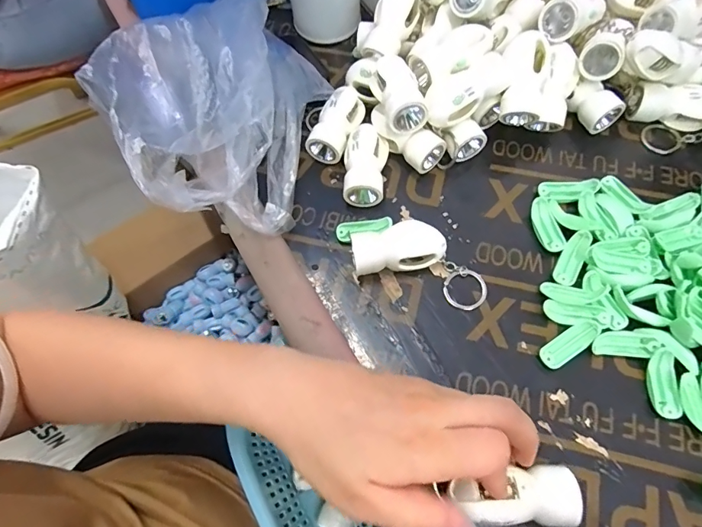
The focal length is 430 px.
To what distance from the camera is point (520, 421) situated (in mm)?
218

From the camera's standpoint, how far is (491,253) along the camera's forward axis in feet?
1.049

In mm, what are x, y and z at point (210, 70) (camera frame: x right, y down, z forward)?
(-90, -123, 276)

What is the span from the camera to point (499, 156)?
0.356 m

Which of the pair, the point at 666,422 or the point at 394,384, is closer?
the point at 394,384

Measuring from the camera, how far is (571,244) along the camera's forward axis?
1.020 feet

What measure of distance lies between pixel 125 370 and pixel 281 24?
0.349 metres

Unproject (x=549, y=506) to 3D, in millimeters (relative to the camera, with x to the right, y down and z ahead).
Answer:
(106, 129, 230)

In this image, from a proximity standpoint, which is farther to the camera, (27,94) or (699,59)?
(27,94)

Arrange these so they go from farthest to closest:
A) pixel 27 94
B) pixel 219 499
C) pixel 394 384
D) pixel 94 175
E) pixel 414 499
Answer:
pixel 94 175
pixel 27 94
pixel 219 499
pixel 394 384
pixel 414 499

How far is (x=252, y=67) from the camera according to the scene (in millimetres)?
287

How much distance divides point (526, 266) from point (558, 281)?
0.024 m

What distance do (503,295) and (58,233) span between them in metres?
0.526

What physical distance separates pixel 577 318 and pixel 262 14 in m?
0.304

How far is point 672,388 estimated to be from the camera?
26.9cm

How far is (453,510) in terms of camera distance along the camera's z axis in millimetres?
205

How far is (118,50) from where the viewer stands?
0.286 meters

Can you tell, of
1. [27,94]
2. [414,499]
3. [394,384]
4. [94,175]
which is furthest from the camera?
[94,175]

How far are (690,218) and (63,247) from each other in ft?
2.128

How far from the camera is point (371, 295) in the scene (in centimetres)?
31.2

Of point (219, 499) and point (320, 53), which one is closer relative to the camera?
point (219, 499)

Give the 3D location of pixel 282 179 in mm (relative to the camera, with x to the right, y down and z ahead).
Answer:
(-51, -63, 324)

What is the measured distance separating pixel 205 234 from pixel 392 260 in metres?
0.732
